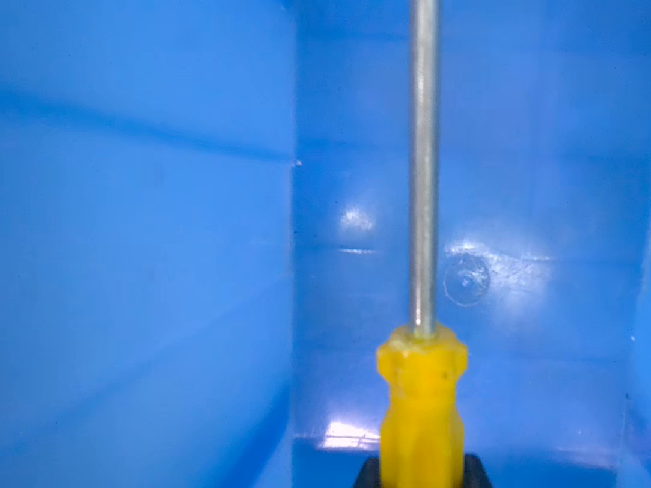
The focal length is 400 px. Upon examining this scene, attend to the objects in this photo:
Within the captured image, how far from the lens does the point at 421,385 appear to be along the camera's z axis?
73 millimetres

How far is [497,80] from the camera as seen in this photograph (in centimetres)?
12.7

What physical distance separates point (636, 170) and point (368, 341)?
109 mm

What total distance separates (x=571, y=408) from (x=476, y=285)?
2.34 inches

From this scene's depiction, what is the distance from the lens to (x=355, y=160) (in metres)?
0.14

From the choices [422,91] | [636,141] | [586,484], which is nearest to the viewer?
[422,91]

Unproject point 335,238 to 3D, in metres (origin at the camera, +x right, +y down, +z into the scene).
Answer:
(0.005, -0.002, 0.142)

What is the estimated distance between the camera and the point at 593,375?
0.14 meters

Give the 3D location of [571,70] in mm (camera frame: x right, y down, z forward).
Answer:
(81, -54, 123)

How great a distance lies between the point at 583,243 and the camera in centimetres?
12.9

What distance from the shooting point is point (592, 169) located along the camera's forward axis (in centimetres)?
12.5

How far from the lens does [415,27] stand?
0.222ft

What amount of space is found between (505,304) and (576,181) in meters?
0.05

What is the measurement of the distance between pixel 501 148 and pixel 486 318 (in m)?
0.06

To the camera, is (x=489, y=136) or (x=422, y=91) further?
(x=489, y=136)

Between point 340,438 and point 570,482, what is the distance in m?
0.09

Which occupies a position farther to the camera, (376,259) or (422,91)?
(376,259)

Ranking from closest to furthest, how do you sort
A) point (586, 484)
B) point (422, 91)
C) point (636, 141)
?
point (422, 91) → point (636, 141) → point (586, 484)

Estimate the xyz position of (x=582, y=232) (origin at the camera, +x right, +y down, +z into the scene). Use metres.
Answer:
(0.090, -0.004, 0.128)

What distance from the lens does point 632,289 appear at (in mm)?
128

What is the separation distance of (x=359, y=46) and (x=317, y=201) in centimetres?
4.9

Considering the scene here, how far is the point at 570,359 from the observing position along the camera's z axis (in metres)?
0.14
